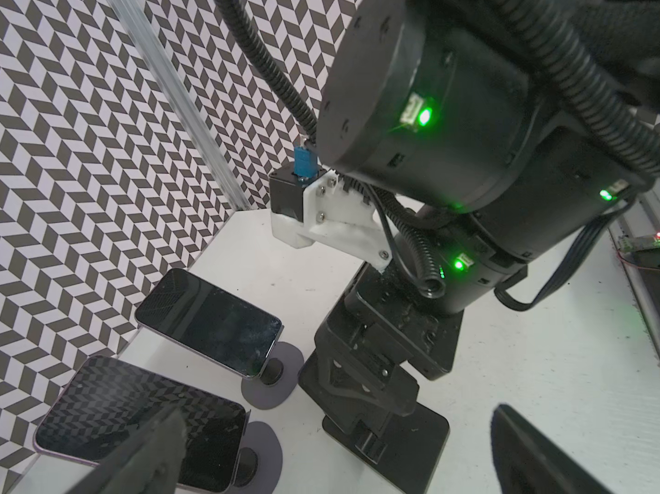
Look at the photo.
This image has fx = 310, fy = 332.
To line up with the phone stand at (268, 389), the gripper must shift left.
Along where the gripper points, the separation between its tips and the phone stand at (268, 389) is 20.7 cm.
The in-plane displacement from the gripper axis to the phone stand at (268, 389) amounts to 7.6 cm left and 23.8 cm down.
